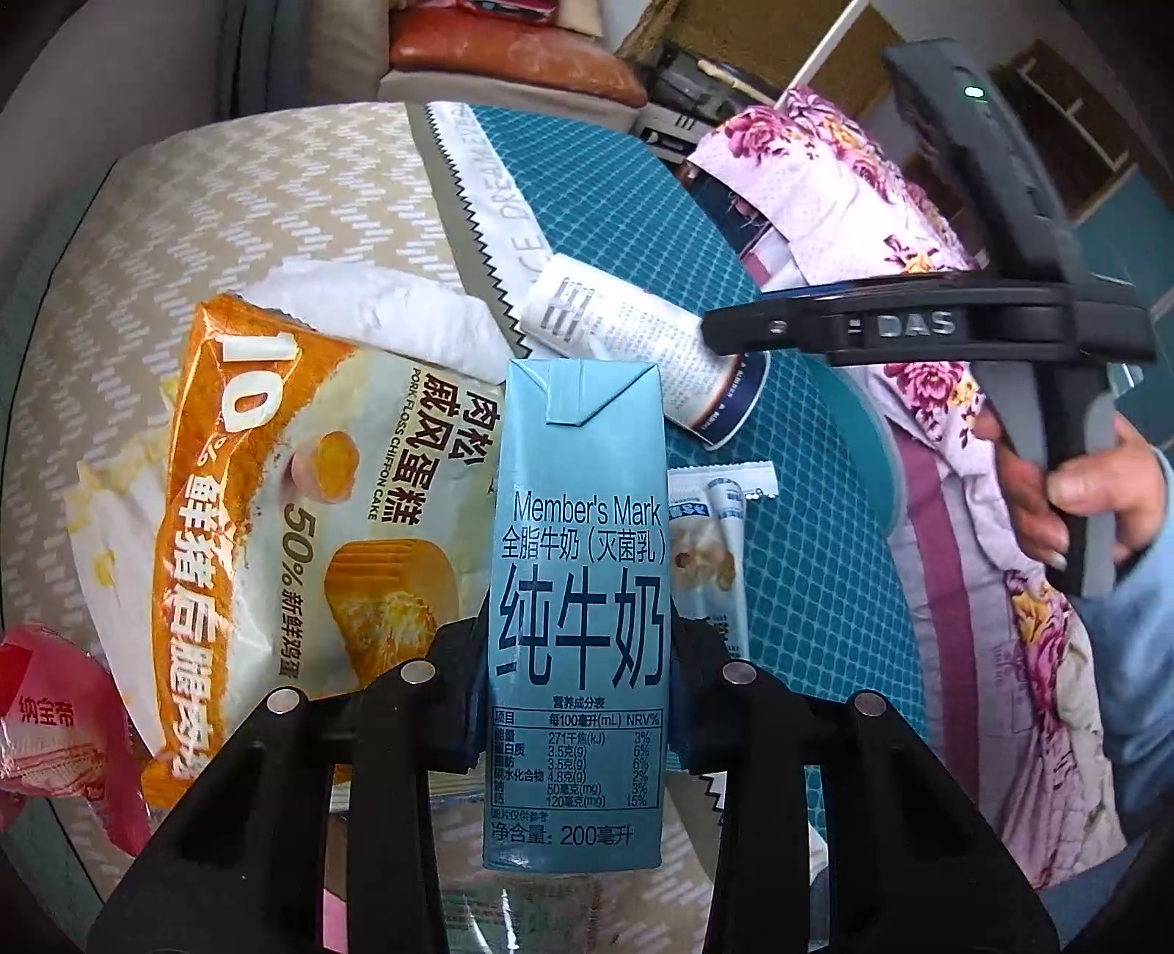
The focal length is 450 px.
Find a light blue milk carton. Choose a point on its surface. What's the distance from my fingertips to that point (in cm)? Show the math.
Where the fingertips would meet: at (573, 595), depth ≈ 13.1 cm
Light blue milk carton: at (580, 610), depth ≈ 8.8 cm
Ahead = object depth − fingertip depth = 8.8 − 13.1 = -4.3 cm
Right of the fingertips ≈ 0.1 cm
Down from the fingertips ≈ -0.8 cm
Straight-line distance = √(ahead² + right² + down²) = √((-4.3)² + 0.1² + (-0.8)²) = 4.4 cm
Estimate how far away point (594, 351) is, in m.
0.193
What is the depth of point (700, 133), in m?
1.164
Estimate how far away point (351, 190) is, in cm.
21.2
